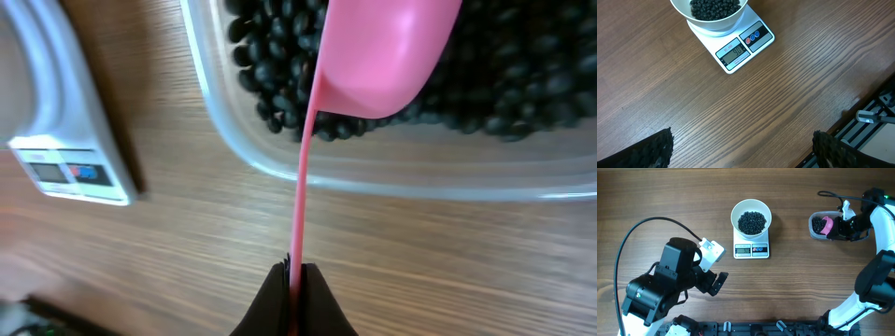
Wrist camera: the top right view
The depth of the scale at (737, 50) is 364 mm.
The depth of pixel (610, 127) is 343 mm.
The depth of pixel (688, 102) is 359 mm.
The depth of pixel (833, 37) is 400 mm.
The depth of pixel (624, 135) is 341 mm.
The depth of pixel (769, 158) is 344 mm.
